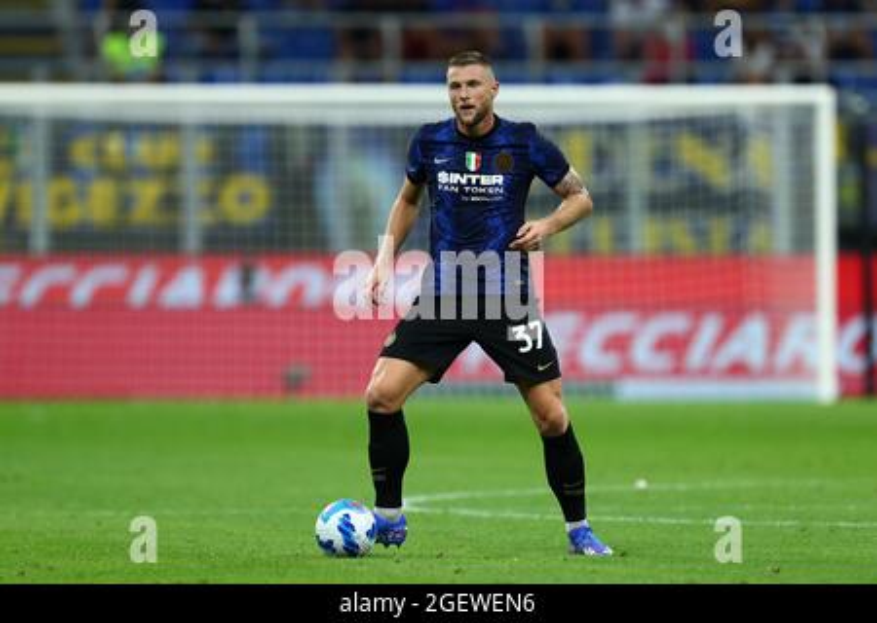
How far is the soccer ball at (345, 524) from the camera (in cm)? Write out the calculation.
Edge pixels: (314, 527), (376, 527)
True span ≈ 29.4 cm
Apparent span = 376 - 314 = 62 px
Focal length ≈ 2140 px
Distance = focal length · true span / apparent span = 2140 · 29.4 / 62 = 1014.8 cm
